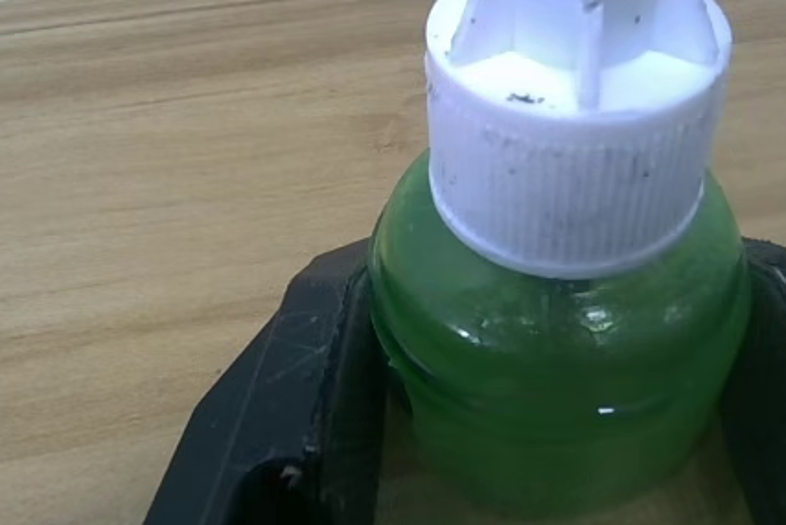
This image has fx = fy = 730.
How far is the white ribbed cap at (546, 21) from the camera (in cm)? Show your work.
Actual span ~ 2.5 cm
Opposite edges: (429, 21), (726, 21)
Span in the image = 726 - 429 = 297 px
Distance = focal length * actual span / span in the image = 730 * 2.5 / 297 = 6.1 cm
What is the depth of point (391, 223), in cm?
7.3
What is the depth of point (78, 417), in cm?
9.0
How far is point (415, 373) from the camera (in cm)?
7.0
